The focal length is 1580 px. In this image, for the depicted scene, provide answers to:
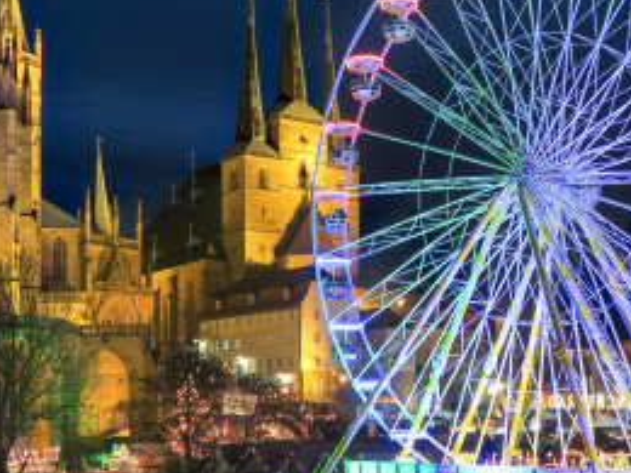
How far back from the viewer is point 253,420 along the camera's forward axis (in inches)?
2395

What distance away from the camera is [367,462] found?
4365cm

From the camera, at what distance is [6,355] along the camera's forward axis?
71841mm

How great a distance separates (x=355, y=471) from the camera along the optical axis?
43890 mm

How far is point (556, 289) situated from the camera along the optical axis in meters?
37.1

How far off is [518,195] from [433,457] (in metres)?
16.9

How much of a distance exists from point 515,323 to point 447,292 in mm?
3432

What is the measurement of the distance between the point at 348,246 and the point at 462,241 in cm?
331

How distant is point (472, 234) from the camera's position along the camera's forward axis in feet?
122

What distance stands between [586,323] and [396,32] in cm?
859

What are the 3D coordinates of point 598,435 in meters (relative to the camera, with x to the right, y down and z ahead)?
(12.36, 8.76, 68.55)

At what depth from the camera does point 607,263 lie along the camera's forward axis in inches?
1394

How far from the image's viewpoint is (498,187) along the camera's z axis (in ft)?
118

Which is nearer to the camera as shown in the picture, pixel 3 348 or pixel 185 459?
pixel 185 459

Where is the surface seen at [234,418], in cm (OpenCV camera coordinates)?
(-347, 792, 6998)

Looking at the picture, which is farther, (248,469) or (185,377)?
(185,377)

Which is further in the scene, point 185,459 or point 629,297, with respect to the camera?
point 185,459

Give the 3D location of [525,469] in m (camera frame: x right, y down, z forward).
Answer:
(5.11, 5.69, 38.33)

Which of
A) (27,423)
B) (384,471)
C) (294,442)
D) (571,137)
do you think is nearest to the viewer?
(571,137)

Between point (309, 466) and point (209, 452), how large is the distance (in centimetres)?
1232

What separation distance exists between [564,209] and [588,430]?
499cm

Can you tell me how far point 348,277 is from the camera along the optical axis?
40.7 metres

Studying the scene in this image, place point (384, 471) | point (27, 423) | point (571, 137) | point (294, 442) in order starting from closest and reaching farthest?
point (571, 137) < point (384, 471) < point (294, 442) < point (27, 423)
